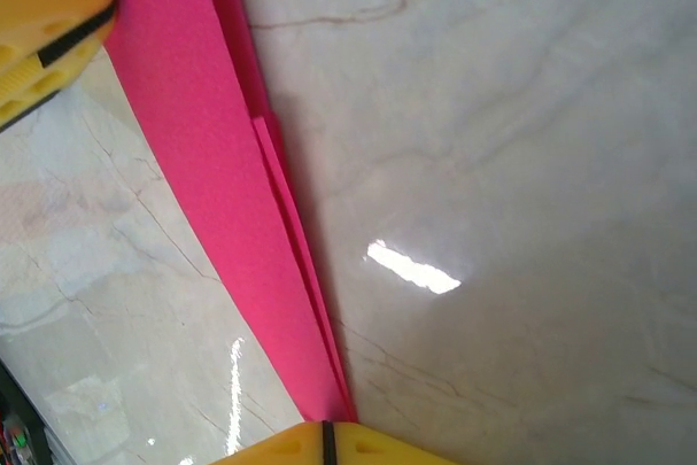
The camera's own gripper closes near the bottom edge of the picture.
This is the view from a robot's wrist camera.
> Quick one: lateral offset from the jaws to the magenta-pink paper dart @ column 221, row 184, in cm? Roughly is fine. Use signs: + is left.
2
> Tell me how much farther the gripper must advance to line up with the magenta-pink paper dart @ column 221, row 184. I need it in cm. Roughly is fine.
2
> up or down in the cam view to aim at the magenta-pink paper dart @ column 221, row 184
up
